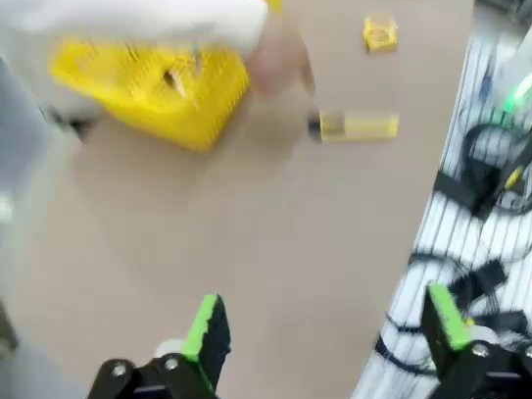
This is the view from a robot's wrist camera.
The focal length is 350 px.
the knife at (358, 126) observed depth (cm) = 56
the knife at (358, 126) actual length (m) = 0.15
